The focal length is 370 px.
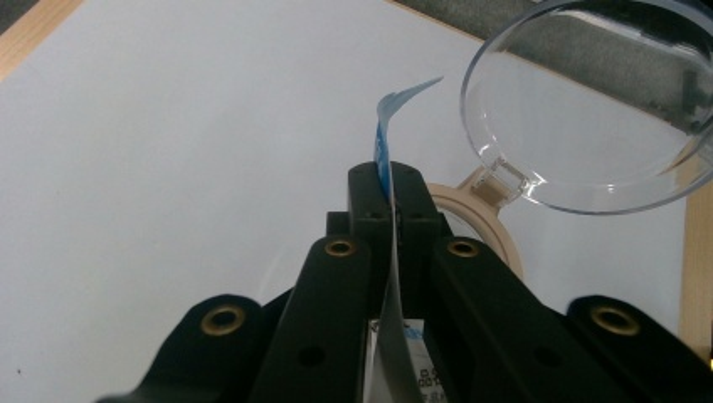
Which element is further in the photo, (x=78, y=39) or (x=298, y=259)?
(x=78, y=39)

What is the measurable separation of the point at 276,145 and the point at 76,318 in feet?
0.527

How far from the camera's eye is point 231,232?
239mm

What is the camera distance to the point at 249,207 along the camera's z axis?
0.809 feet

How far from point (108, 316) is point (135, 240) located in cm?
4.6

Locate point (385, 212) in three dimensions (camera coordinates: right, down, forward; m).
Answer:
(0.007, 0.003, 0.089)

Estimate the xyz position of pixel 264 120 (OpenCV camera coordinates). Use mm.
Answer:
(-68, -60, 271)

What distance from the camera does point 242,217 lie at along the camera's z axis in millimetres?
244

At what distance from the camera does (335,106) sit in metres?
0.283

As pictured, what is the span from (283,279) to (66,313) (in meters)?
0.125

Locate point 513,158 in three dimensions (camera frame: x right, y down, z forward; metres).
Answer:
(0.064, -0.017, 0.148)

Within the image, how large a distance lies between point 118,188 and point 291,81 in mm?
144

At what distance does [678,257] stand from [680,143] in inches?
8.84

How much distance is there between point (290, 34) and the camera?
301mm

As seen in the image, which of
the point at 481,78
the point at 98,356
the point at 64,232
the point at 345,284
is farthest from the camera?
the point at 64,232

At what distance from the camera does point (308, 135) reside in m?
0.271

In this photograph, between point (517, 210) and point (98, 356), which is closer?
point (98, 356)

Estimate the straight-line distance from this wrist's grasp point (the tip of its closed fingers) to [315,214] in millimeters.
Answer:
145

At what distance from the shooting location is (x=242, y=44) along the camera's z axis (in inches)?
11.47

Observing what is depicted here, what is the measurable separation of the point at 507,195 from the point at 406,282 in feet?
0.311

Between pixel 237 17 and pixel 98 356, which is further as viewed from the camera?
pixel 237 17

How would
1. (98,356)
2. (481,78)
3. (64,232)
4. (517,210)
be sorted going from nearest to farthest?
(481,78) → (98,356) → (64,232) → (517,210)

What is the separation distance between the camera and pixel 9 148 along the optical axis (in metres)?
0.239

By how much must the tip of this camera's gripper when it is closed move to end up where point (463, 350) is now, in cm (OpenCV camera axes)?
(0.9, 2.4, -4.8)

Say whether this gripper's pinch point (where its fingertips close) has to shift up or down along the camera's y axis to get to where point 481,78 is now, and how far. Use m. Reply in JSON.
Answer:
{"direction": "up", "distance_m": 0.047}

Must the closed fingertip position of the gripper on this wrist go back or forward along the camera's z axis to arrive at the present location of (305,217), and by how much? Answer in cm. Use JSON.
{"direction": "forward", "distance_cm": 13.8}

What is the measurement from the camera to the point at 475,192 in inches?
6.62
